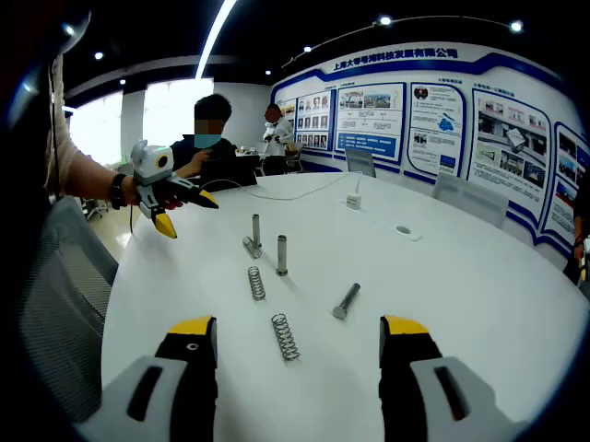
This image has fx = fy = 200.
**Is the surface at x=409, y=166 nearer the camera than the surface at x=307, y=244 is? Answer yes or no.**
No

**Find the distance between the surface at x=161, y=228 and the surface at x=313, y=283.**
23.6 centimetres

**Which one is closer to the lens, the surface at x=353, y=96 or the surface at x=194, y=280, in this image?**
The surface at x=194, y=280

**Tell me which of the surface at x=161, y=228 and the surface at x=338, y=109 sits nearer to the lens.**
The surface at x=161, y=228

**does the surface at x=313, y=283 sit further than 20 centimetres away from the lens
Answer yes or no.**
Yes

